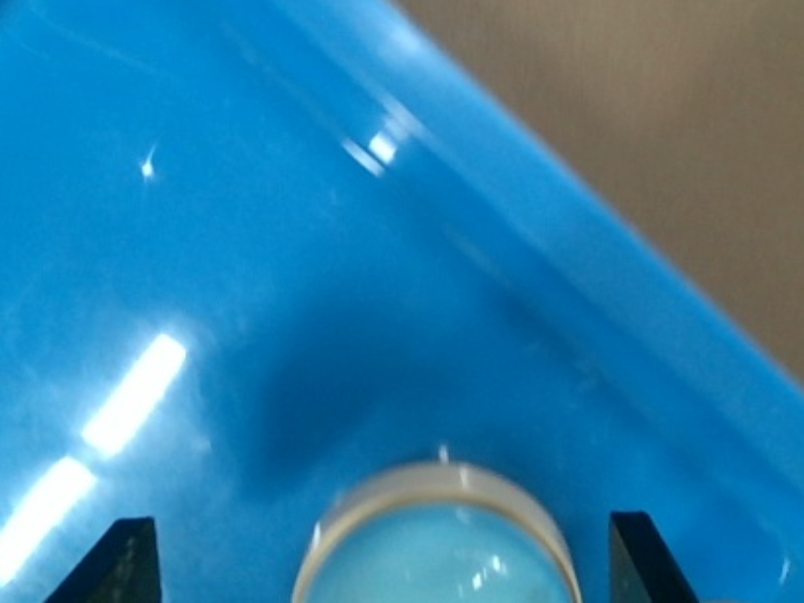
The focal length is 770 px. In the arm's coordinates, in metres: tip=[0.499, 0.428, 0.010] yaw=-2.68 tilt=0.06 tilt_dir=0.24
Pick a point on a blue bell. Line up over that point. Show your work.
Blue bell: at (439, 592)
Spot straight below the gripper: (384, 528)
Error right in the picture ≈ 0.013 m
Error up in the picture ≈ -0.004 m
Picture right, in the arm's axes = (cos(yaw), sin(yaw)) = (cos(-2.68), sin(-2.68)) = (-0.895, -0.445)
Picture up, in the arm's axes = (-sin(yaw), cos(yaw)) = (0.445, -0.895)
Move = error right × picture right + error up × picture up = 0.013 × (-0.895, -0.445) + (-0.004) × (0.445, -0.895) = (-0.013, -0.002) m
Target = tip + move = (0.499, 0.428) + (-0.013, -0.002) = (0.486, 0.426) m
Length of the move = √((-0.013)² + (-0.002)²) = 0.013 m
Lined up to begin with (within 0.02 m)? 0.013 < 0.02, so yes
